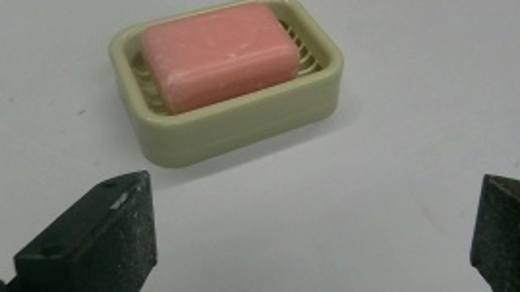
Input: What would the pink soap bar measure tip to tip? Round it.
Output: 7 centimetres.
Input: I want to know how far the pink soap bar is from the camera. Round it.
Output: 22 centimetres.
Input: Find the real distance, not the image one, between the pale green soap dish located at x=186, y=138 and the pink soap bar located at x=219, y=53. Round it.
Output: 5 centimetres.
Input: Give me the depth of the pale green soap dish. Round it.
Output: 21 centimetres.
